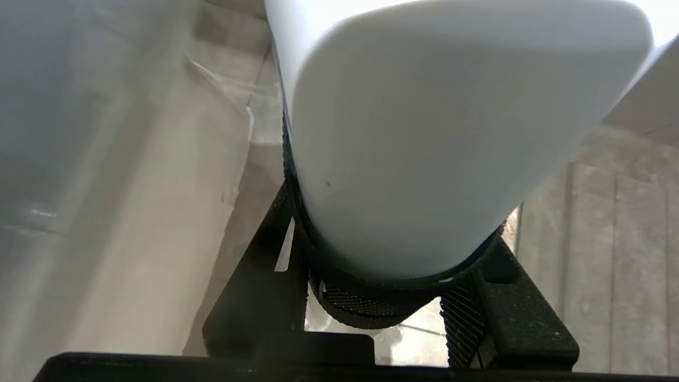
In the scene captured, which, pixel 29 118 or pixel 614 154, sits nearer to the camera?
pixel 29 118

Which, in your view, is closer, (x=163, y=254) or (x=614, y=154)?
(x=163, y=254)

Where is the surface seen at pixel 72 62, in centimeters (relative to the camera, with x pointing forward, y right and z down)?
(45.0, -35.9, -17.1)

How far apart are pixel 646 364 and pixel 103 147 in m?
0.759

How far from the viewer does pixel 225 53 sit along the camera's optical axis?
512 mm

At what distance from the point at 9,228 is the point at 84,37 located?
0.869 feet

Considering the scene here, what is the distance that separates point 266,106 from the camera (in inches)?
20.06

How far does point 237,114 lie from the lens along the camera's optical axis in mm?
491

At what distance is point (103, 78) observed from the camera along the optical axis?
457 millimetres

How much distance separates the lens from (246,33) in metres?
0.529

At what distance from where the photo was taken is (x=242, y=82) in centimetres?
50.7

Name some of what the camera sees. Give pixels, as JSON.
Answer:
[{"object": "white bottle", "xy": [424, 148]}]

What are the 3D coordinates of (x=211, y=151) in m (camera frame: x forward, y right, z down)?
(0.466, -0.177, -0.055)

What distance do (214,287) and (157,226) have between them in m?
0.105

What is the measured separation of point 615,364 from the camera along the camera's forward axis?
1.428 feet

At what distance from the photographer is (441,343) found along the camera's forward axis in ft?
1.434

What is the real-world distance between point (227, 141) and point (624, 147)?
24.70 inches
